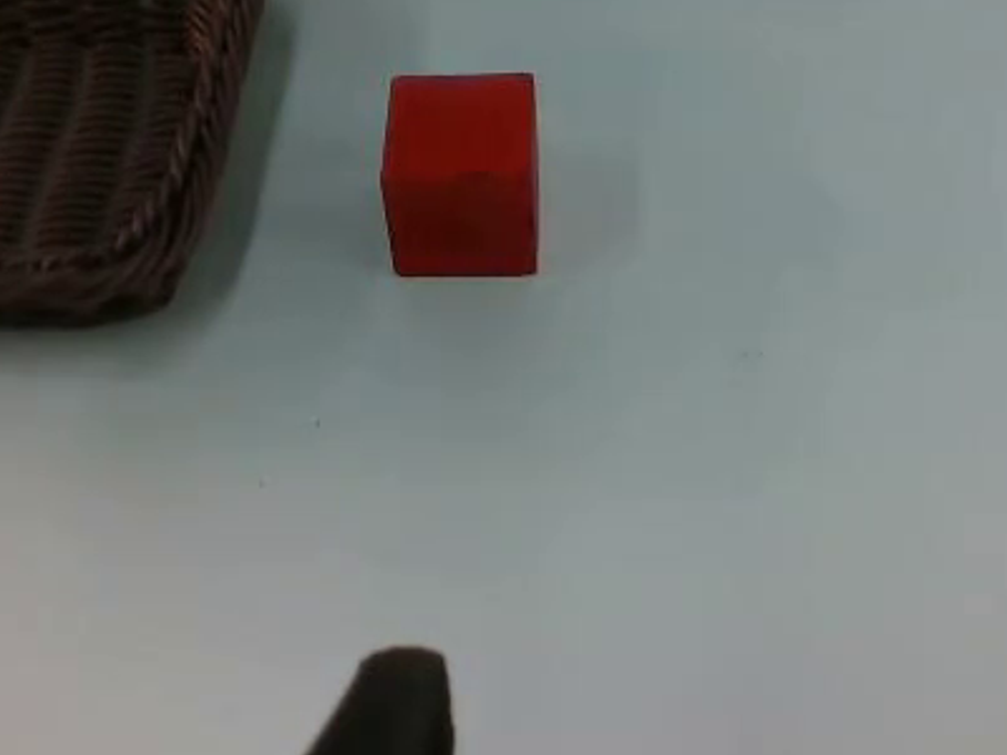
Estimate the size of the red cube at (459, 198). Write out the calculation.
True size: about 6.6 cm
Opposite edges: (459, 76), (459, 275)
Apparent size = 275 - 76 = 199 px
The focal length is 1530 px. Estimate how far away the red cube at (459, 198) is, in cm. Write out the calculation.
Depth = focal length * true size / apparent size = 1530 * 6.6 / 199 = 50.7 cm
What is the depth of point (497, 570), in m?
0.445
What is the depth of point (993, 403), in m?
0.477
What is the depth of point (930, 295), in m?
0.506
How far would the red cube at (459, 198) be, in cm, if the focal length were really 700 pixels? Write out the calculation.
Depth = focal length * true size / apparent size = 700 * 6.6 / 199 = 23.2 cm
